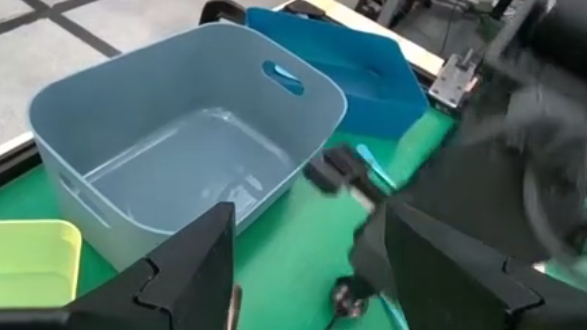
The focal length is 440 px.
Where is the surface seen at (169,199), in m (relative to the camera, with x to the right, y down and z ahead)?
(-0.126, 0.035, 0.440)

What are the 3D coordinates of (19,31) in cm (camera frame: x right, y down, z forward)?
(-115.2, -55.9, 174.7)

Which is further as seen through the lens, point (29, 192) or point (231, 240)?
point (29, 192)

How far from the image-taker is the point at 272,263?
0.432 meters

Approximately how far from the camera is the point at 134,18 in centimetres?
205.3

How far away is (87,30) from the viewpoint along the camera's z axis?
74.03 inches

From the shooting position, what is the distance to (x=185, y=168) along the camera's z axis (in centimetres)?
47.4

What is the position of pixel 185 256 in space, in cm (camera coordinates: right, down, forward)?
(-1.9, 1.6, 7.5)

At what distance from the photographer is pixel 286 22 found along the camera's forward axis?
668 mm

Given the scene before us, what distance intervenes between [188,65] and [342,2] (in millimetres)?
2593

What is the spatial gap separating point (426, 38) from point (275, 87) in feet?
7.156

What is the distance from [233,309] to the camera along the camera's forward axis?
38.6 cm

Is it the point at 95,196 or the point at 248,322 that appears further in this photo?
the point at 248,322

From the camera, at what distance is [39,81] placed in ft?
5.249

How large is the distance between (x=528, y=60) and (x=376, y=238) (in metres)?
0.150

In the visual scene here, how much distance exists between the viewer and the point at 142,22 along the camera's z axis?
205.0cm

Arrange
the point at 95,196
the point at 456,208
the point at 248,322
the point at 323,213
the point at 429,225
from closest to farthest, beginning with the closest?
the point at 429,225 < the point at 456,208 < the point at 95,196 < the point at 248,322 < the point at 323,213

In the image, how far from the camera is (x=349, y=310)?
417 millimetres

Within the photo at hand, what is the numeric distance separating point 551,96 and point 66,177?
0.305 meters

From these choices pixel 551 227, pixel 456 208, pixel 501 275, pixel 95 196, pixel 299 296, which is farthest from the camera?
pixel 299 296

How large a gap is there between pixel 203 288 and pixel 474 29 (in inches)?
117.28

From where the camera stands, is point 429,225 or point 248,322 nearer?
point 429,225

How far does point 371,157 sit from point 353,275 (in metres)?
0.201
